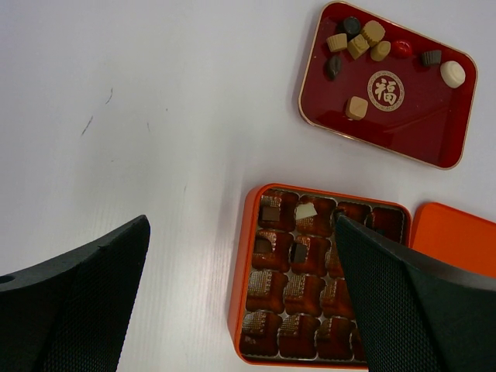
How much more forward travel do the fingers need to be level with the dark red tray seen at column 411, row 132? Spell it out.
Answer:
twenty-four centimetres
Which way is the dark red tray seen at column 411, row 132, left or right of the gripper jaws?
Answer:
right
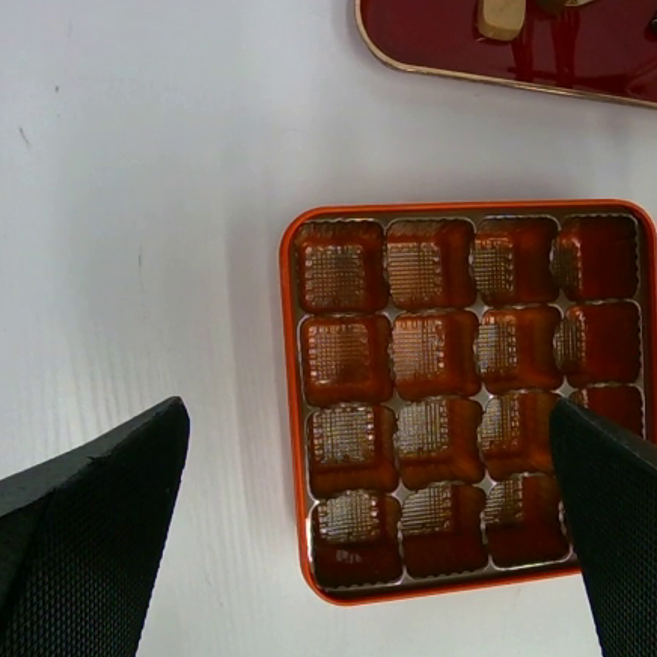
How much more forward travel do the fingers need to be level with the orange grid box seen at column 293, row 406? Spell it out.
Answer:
seven centimetres
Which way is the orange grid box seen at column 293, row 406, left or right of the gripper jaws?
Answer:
left
